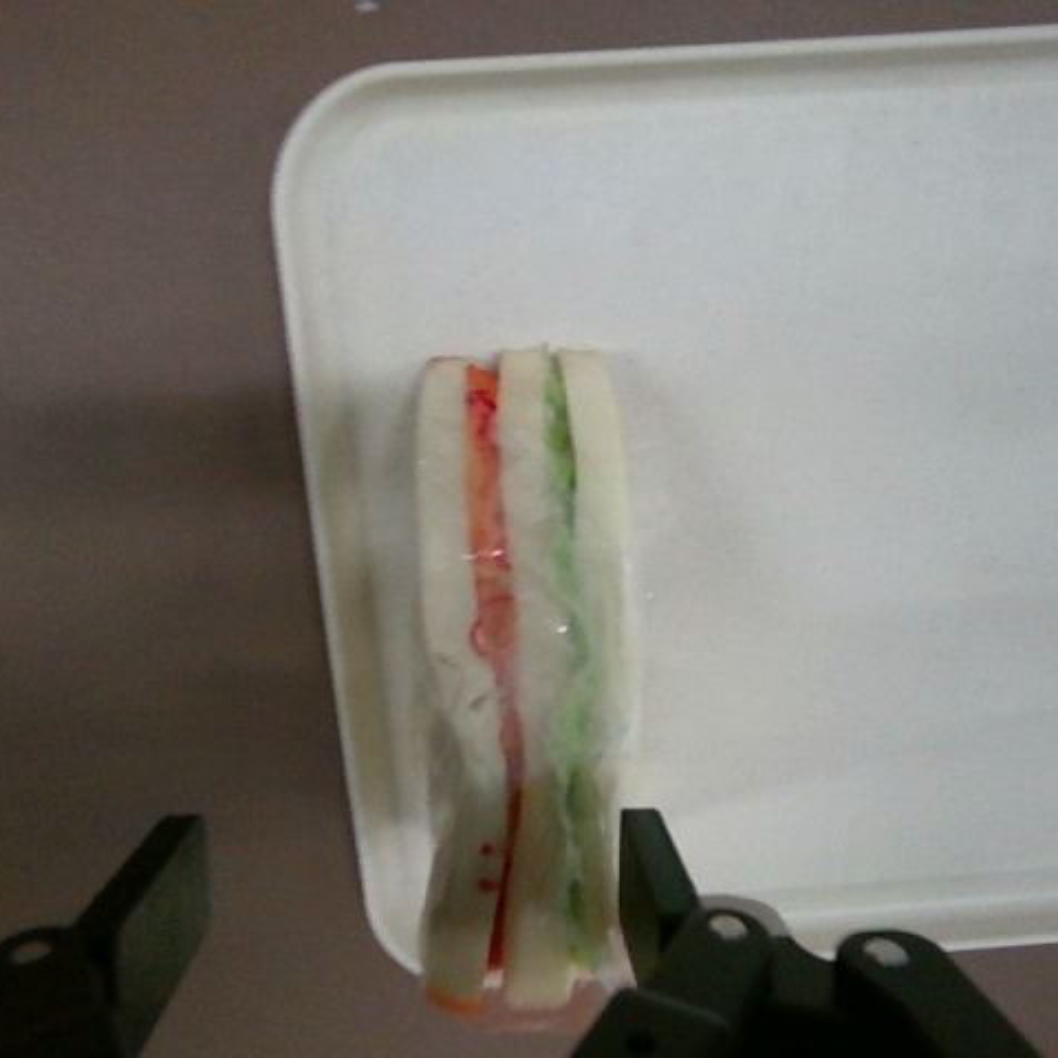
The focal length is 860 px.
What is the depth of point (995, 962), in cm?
28.9
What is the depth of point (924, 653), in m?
0.257
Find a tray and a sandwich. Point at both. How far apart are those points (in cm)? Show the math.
Tray: at (929, 441), depth: about 24.1 cm
Sandwich: at (527, 684), depth: about 16.5 cm
Gap across the image: about 12.6 cm
Depth gap = 24.1 - 16.5 = 7.6 cm
Total distance = sqrt(gap across the image^2 + depth gap^2) = sqrt(12.6^2 + 7.6^2) = 14.7 cm
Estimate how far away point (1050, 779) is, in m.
0.270
